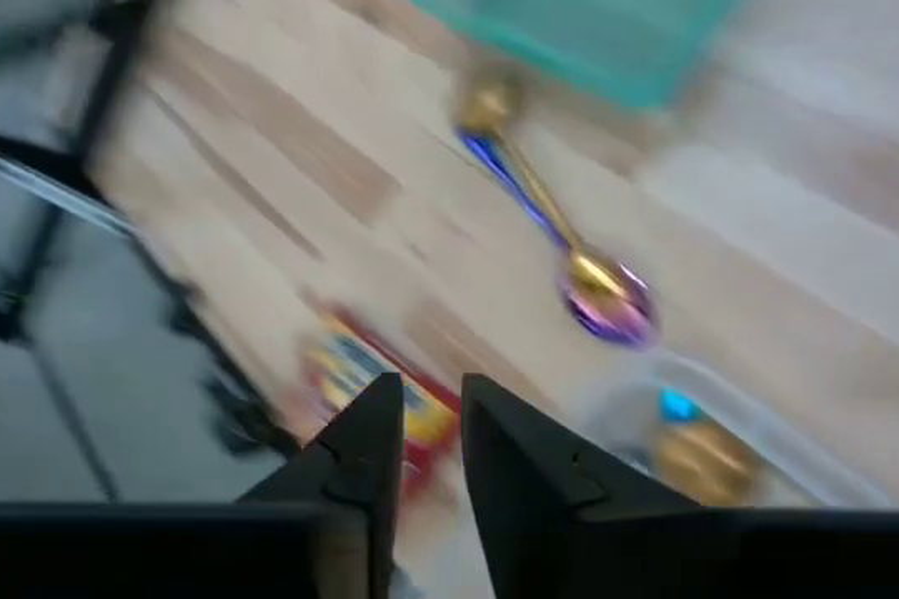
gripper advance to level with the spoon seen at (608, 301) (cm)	21.7
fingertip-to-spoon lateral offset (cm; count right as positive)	+12.7
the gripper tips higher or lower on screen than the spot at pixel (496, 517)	higher
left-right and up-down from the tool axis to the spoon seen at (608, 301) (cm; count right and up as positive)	+12.7, -6.1
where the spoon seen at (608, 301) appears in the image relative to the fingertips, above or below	above
